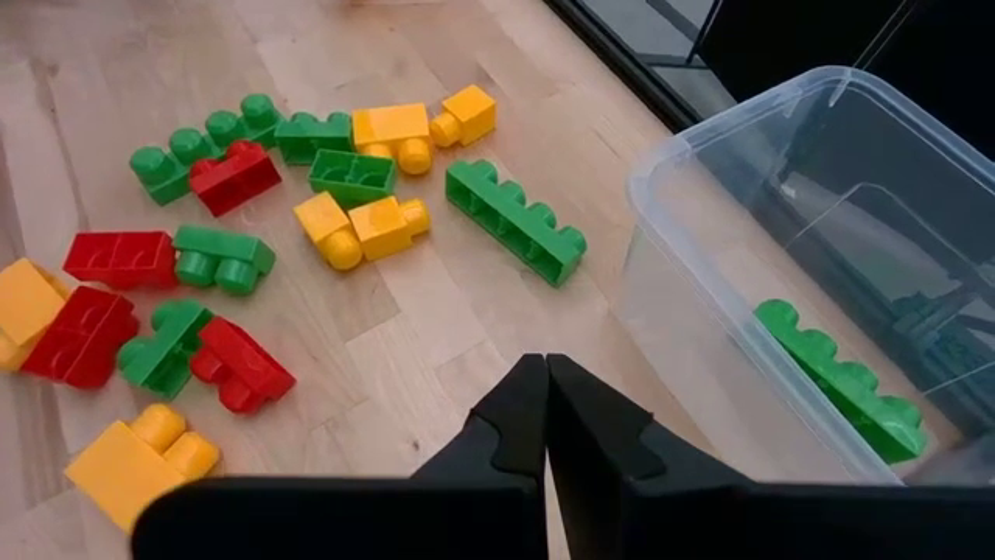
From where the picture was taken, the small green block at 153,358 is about 32.7 cm away.
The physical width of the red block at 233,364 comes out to 4.0 cm.
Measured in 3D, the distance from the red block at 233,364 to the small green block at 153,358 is 5.3 cm.
